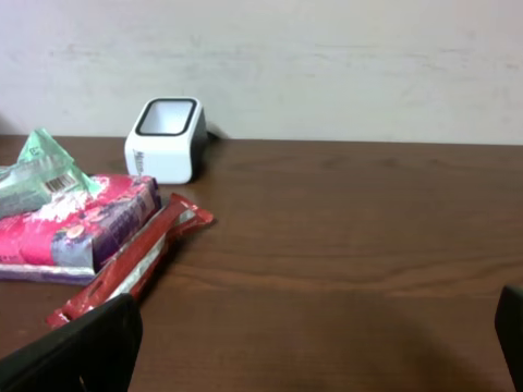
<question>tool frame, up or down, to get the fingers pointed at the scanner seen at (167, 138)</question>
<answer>Down.</answer>
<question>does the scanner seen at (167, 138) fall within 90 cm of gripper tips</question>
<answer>Yes.</answer>
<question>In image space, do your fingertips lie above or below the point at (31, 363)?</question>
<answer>Above.</answer>
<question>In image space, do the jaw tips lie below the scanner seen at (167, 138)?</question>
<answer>Yes.</answer>
